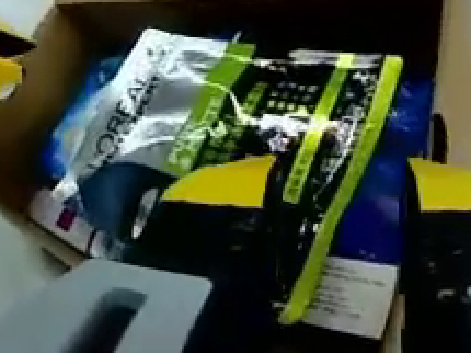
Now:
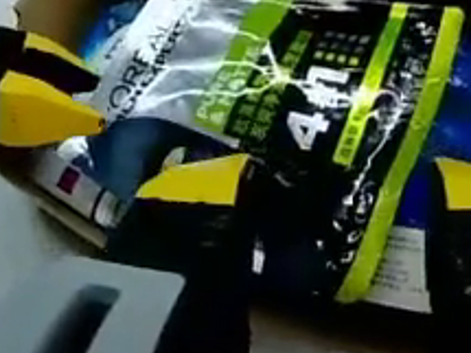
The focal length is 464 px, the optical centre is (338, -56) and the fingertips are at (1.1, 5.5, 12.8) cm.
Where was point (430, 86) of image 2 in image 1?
[368, 131]
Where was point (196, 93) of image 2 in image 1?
[168, 140]
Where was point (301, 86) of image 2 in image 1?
[256, 132]
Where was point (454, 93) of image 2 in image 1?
[390, 136]
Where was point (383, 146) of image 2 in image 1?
[326, 186]
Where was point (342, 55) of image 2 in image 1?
[292, 104]
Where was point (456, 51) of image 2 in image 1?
[396, 96]
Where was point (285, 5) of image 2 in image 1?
[245, 59]
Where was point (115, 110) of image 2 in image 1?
[100, 156]
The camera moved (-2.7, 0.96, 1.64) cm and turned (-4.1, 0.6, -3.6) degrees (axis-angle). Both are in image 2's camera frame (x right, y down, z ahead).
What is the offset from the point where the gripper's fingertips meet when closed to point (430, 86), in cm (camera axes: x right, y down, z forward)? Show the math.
Match in image 1: (368, 131)
Lens distortion: significant, but it mostly cancels in the depth
Corrected for the turn = (368, 131) rotated by (4.1, -0.6, 3.6) degrees = (352, 95)
Parallax in x = 352 − 430 = -78 px
Pixels from centre = 352 − 338 = 14 px
Depth = (focal length × move right − pixels from centre × move ahead) ÷ parallax = (464 × (-2.7) − 14 × 1.64) ÷ (-78) = (-1252.8 − 22.96) ÷ (-78) = -1275.76 ÷ (-78) = 16.4 cm
Right of the camera ≈ 3.4 cm
Down from the camera ≈ 5.2 cm
Offset = (right, down, depth) − fingertips = (3.4, 5.2, 16.4) − (1.1, 5.5, 12.8) = (2.3, -0.3, 3.6) cm
Between the fingers? no
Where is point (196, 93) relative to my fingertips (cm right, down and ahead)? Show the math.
Match in image 1: (168, 140)
Lens distortion: too large to triangulate
Estimated depth ≈ 18.2 cm
Right of the camera ≈ -6.0 cm
Down from the camera ≈ 6.3 cm
Offset = (right, down, depth) − fingertips = (-6.0, 6.3, 18.2) − (1.1, 5.5, 12.8) = (-7.1, 0.8, 5.4) cm
Between the fingers? no
